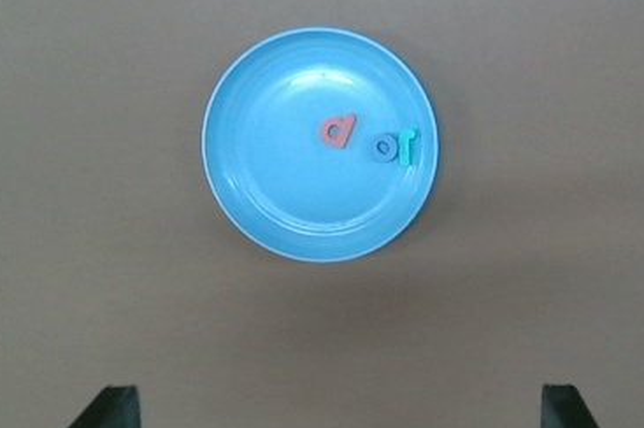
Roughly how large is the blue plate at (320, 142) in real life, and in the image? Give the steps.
Actual size: about 19.6 cm
Edges: (202, 144), (437, 144)
Size in the image = 437 - 202 = 235 px
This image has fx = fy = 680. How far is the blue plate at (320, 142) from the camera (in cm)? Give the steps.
Depth = focal length * actual size / size in the image = 680 * 19.6 / 235 = 56.7 cm
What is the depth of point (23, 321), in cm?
61.4
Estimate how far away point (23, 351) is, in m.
0.617
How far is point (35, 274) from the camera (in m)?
0.608
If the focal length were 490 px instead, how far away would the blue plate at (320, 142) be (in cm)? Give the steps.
Depth = focal length * actual size / size in the image = 490 * 19.6 / 235 = 40.9 cm
